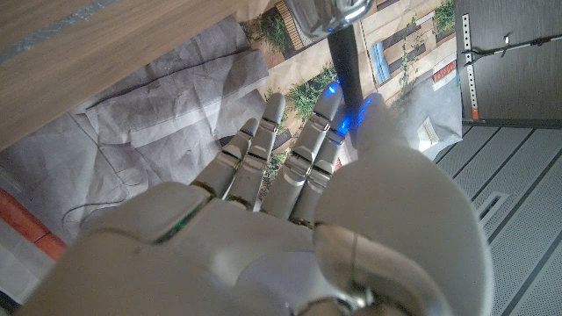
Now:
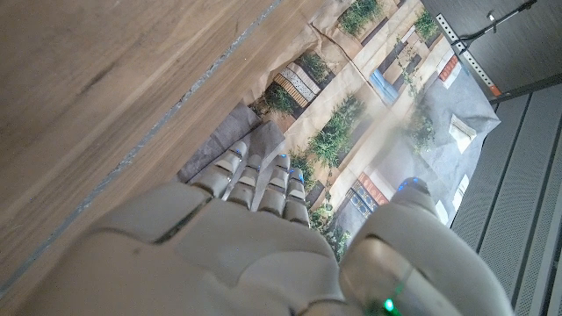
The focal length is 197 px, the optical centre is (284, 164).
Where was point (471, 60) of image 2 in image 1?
[470, 75]
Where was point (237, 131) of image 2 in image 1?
[221, 46]
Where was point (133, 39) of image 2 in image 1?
out of view
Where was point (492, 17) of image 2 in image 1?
[507, 40]
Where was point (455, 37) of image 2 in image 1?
[468, 46]
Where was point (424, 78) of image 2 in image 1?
[419, 72]
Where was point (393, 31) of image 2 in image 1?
[413, 8]
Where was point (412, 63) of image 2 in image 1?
[415, 51]
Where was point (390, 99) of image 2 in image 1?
[380, 78]
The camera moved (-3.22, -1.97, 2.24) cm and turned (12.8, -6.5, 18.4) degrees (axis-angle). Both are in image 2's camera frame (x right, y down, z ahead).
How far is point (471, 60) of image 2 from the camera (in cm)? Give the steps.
Match in image 1: (470, 75)
Lens distortion: small, but non-square pixels can throw off triangulation
Depth ≈ 167.7 cm
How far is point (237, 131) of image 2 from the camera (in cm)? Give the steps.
Match in image 1: (221, 46)
Lens distortion: small, but non-square pixels can throw off triangulation
Depth ≈ 54.1 cm
